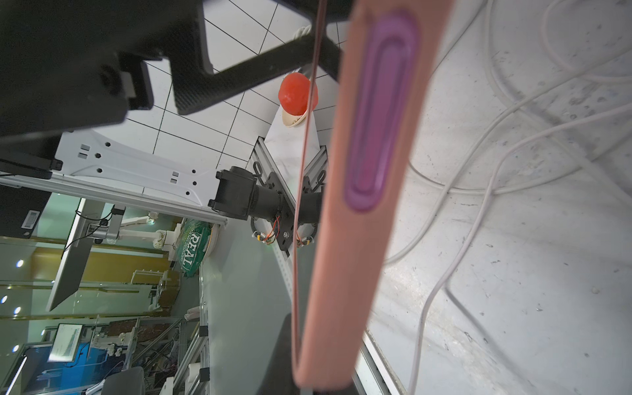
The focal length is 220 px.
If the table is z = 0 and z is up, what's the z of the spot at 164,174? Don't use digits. Twenty-three centimetres.
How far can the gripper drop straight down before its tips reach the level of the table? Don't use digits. Seventeen centimetres.
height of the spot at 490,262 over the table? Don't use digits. Zero centimetres.
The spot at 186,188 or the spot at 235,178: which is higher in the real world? The spot at 186,188.
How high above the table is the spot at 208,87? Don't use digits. Twenty-three centimetres.
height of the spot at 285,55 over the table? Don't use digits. Twenty-one centimetres.
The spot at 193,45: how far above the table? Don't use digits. Twenty-four centimetres.
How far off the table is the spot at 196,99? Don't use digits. Twenty-three centimetres.
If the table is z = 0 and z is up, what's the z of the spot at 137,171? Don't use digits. Twenty-six centimetres.
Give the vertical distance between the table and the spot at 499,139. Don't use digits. Zero centimetres.
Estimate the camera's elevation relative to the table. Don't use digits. Twenty-four centimetres.
